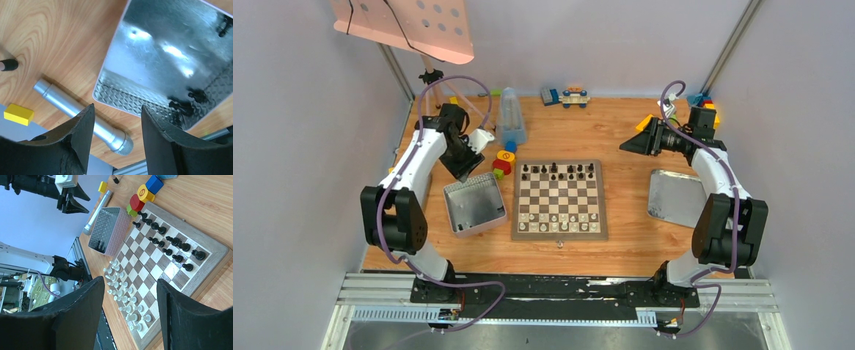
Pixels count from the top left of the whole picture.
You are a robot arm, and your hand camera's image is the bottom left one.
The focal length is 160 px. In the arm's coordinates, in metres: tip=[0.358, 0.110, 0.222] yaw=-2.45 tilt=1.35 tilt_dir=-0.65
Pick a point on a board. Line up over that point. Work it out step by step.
Board: pixel (172, 266)
Going straight down, the gripper lands at: (213, 300)
Gap right in the picture ≈ -0.064 m
Gap up in the picture ≈ 0.078 m
Picture right, in the arm's axes = (cos(yaw), sin(yaw)) = (cos(-2.45), sin(-2.45)) = (-0.770, -0.638)
Picture up, in the arm's axes = (-sin(yaw), cos(yaw)) = (0.638, -0.770)
Move = gap right × picture right + gap up × picture up = -0.064 × (-0.770, -0.638) + 0.078 × (0.638, -0.770) = (0.099, -0.019) m
Goal = tip + move = (0.358, 0.110) + (0.099, -0.019) = (0.457, 0.091) m
Length of the move = √(0.099² + (-0.019)²) = 0.101 m
Already lined up (within 0.02 m)? 0.101 ≥ 0.02, so no
